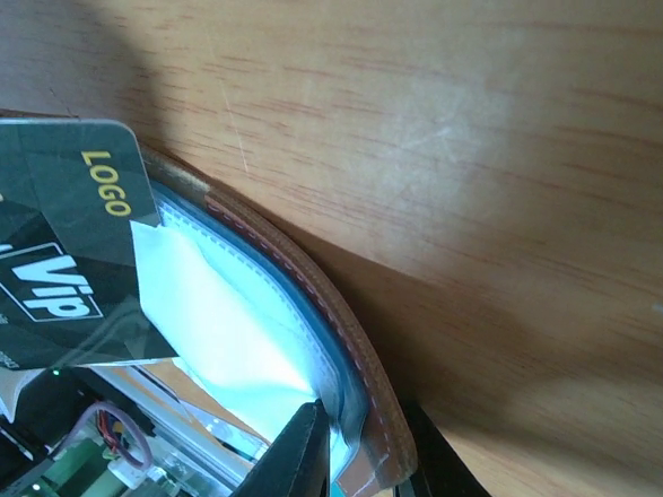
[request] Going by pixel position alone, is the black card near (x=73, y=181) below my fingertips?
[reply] No.
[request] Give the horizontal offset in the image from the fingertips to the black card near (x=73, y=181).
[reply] Close to 4.7 cm to the left.
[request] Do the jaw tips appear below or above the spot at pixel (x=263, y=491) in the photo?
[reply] In the photo, the jaw tips are above the spot at pixel (x=263, y=491).
